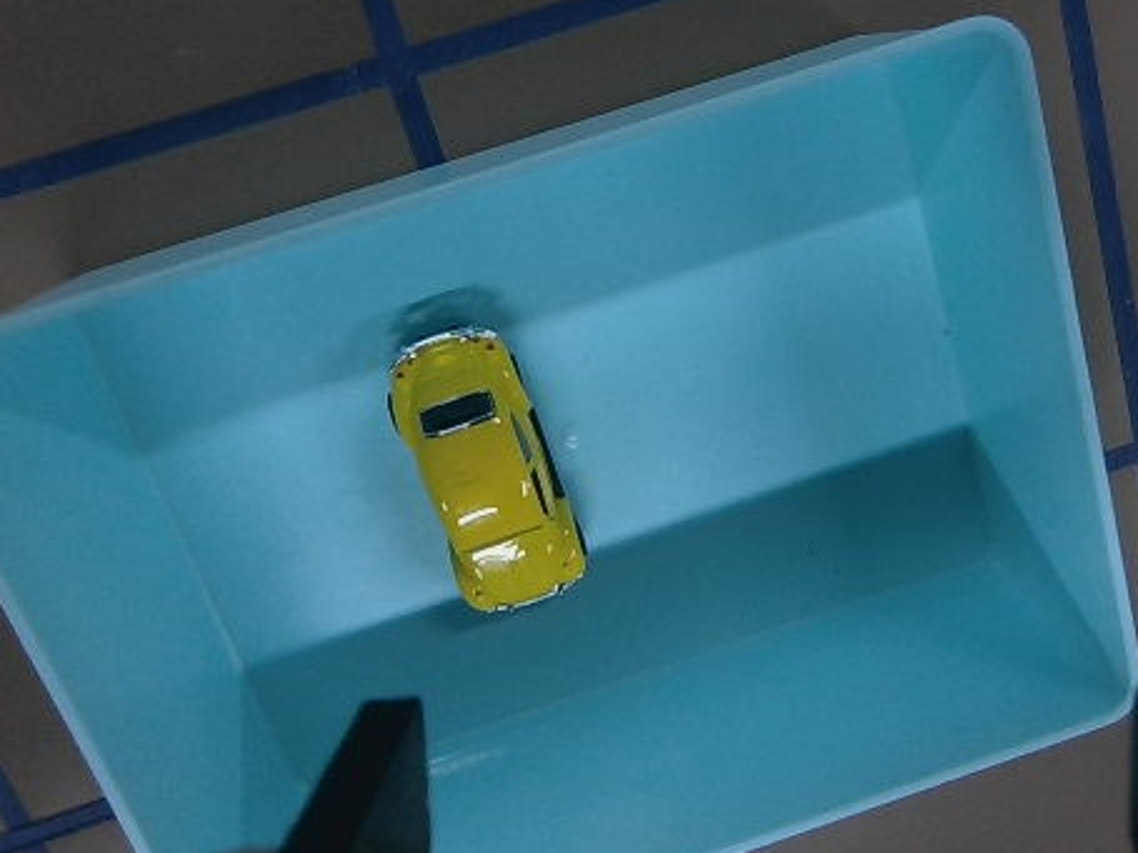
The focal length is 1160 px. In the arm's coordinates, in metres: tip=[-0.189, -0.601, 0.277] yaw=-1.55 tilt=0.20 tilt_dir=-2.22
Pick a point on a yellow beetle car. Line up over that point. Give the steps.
Yellow beetle car: pixel (483, 476)
Going straight down, the gripper lands at: (600, 288)
Offset right in the picture ≈ -0.045 m
Offset up in the picture ≈ -0.056 m
Picture right, in the arm's axes = (cos(yaw), sin(yaw)) = (cos(-1.55), sin(-1.55)) = (0.021, -1.000)
Picture up, in the arm's axes = (-sin(yaw), cos(yaw)) = (1.000, 0.021)
Move = offset right × picture right + offset up × picture up = -0.045 × (0.021, -1.000) + (-0.056) × (1.000, 0.021) = (-0.057, 0.044) m
Target = tip + move = (-0.189, -0.601) + (-0.057, 0.044) = (-0.246, -0.557) m
Distance to move = √((-0.057)² + 0.044²) = 0.072 m
Already lined up (within 0.02 m)? 0.072 ≥ 0.02, so no
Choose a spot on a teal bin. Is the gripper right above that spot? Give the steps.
Teal bin: pixel (1056, 326)
Going straight down, the gripper lands at: (600, 288)
Offset right in the picture ≈ 0.131 m
Offset up in the picture ≈ 0.001 m
Picture right, in the arm's axes = (cos(yaw), sin(yaw)) = (cos(-1.55), sin(-1.55)) = (0.021, -1.000)
Picture up, in the arm's axes = (-sin(yaw), cos(yaw)) = (1.000, 0.021)
Move = offset right × picture right + offset up × picture up = 0.131 × (0.021, -1.000) + 0.001 × (1.000, 0.021) = (0.004, -0.131) m
Target = tip + move = (-0.189, -0.601) + (0.004, -0.131) = (-0.185, -0.732) m
Distance to move = √(0.004² + (-0.131)²) = 0.131 m
Lined up (within 0.02 m)? 0.131 ≥ 0.02, so no
